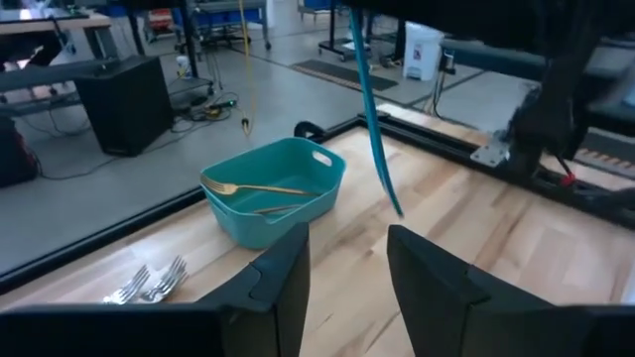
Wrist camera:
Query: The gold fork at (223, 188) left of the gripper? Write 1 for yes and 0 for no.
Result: 1
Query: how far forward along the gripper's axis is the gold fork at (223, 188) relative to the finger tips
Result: The gold fork at (223, 188) is 35.8 cm ahead.
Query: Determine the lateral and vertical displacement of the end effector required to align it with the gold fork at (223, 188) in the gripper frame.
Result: Move 15.8 cm to the left and 12.1 cm down.
